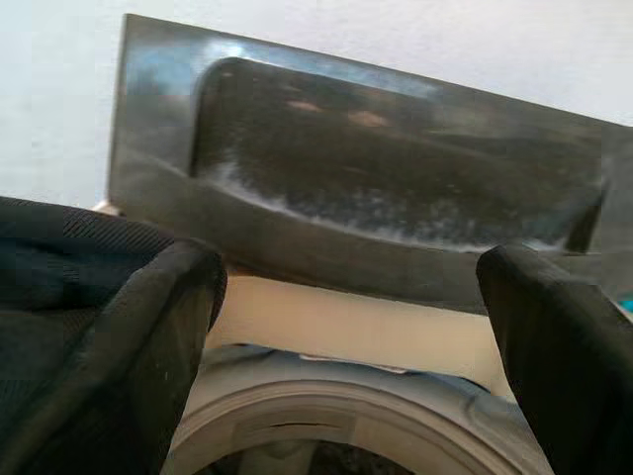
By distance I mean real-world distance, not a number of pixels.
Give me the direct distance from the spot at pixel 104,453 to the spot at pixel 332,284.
0.295 m
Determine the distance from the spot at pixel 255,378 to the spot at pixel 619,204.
0.369 m
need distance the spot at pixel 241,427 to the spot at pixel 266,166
0.277 m
